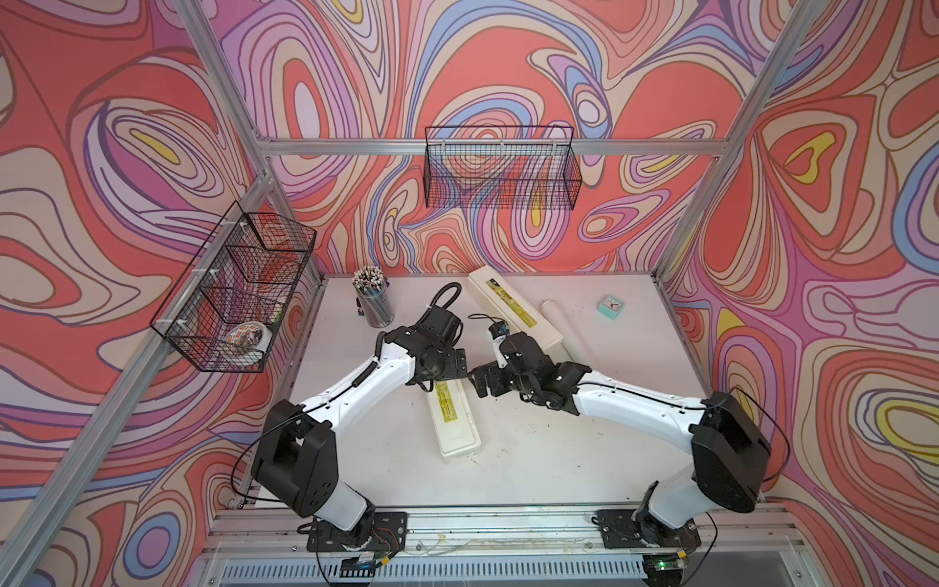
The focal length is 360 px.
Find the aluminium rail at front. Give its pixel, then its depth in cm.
(235, 535), 76.2 cm
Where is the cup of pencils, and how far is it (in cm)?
(372, 284), 95.6 cm
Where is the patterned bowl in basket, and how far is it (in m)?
(256, 334), 0.740 m
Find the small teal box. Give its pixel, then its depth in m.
(610, 306), 1.112 m
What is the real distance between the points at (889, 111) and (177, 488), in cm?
139.3
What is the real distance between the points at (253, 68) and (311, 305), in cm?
66.1
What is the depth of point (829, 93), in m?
0.67
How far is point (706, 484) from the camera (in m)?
0.46
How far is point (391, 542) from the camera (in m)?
0.73
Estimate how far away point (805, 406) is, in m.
0.71
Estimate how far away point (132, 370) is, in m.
0.57
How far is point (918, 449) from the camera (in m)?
0.53
